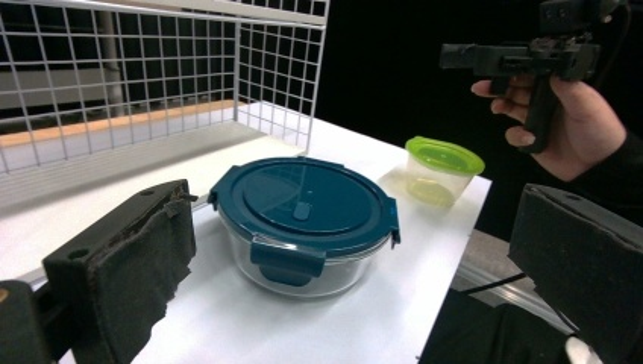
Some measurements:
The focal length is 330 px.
farther from camera: the container near (x=308, y=216) or the green lid near (x=448, y=153)?
[A] the container [B] the green lid

[B] the green lid

Quick check: width of the container near (x=308, y=216)?
[A] 134 millimeters [B] 189 millimeters [C] 95 millimeters

[A] 134 millimeters

Can you measure the green lid near (x=448, y=153) to the container near (x=308, y=216)?
[A] 183 millimeters [B] 75 millimeters [C] 117 millimeters [D] 285 millimeters

[D] 285 millimeters

